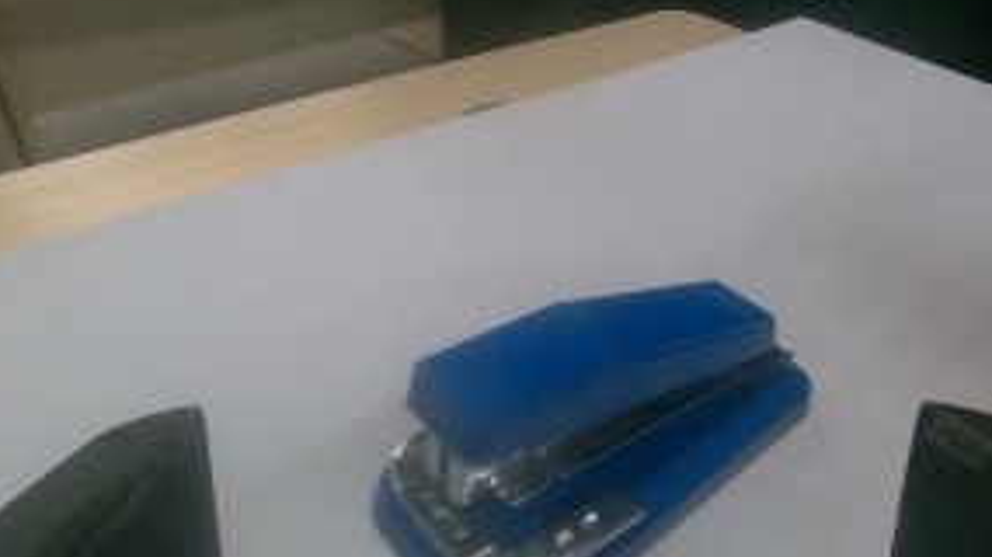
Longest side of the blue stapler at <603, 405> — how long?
My estimate is 11.6 centimetres.
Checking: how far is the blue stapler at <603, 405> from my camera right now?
That's 17.2 centimetres.
